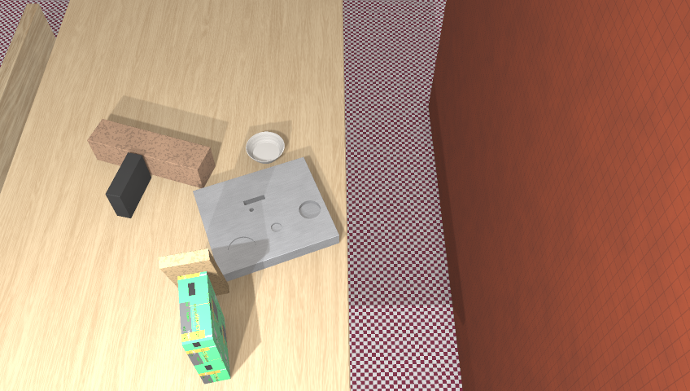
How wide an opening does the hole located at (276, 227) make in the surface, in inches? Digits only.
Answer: 0.8
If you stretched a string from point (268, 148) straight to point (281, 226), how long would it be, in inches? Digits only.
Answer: 7.8
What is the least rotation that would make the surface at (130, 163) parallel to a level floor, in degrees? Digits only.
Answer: 0
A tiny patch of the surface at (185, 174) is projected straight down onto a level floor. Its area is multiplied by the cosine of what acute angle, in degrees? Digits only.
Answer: 90
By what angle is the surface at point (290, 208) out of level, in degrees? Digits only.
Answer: 0
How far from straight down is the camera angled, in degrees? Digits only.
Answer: 34
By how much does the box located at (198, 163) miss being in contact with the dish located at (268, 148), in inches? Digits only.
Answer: 2.6
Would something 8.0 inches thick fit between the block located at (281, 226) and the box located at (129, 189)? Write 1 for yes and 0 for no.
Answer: 0
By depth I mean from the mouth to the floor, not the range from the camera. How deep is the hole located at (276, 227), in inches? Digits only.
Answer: 0.2
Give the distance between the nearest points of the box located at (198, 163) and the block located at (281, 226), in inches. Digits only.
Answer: 0.7
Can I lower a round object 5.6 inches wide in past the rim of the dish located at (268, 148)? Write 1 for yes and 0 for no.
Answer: 0
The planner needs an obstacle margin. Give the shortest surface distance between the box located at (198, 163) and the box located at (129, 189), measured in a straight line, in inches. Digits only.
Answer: 0.3
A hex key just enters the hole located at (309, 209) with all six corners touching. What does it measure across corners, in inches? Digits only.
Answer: 1.6
